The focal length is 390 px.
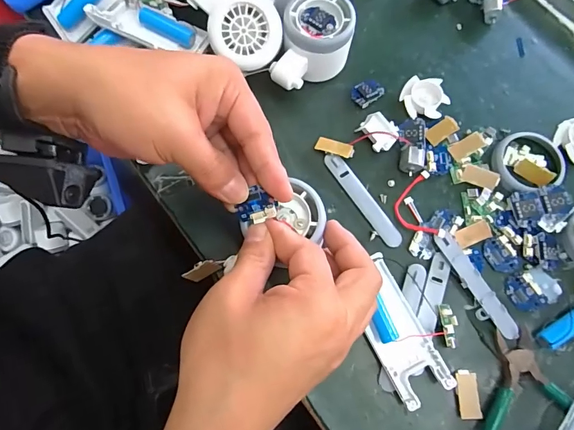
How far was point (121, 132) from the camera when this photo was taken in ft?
0.707

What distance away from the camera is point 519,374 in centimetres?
28.1

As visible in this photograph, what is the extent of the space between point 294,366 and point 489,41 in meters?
0.360

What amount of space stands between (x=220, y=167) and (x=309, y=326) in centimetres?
11.2

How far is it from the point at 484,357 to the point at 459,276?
6.1cm

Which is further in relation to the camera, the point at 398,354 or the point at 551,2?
the point at 551,2

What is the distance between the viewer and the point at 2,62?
0.686 ft

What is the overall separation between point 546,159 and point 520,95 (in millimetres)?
71

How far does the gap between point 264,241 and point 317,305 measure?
0.065 m

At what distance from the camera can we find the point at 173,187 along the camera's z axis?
1.071ft

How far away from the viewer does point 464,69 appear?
0.367 meters

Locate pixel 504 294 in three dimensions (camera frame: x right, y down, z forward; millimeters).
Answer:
(170, 63, 305)

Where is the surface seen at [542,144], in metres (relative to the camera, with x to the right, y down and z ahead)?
(0.220, -0.061, 0.334)

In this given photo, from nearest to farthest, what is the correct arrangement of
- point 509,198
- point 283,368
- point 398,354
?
point 283,368 → point 398,354 → point 509,198

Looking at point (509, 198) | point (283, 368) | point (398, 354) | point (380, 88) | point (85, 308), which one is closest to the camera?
point (283, 368)

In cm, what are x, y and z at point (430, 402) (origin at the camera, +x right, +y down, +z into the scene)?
(10.4, 13.7, 28.4)

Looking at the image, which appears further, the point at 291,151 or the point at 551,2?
the point at 551,2

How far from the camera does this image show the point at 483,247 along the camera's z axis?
1.038 feet

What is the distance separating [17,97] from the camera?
0.217 metres

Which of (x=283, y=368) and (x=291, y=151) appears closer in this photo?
(x=283, y=368)

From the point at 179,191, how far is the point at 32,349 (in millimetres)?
210

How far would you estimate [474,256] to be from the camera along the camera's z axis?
1.029 ft

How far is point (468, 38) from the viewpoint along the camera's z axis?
37.7cm
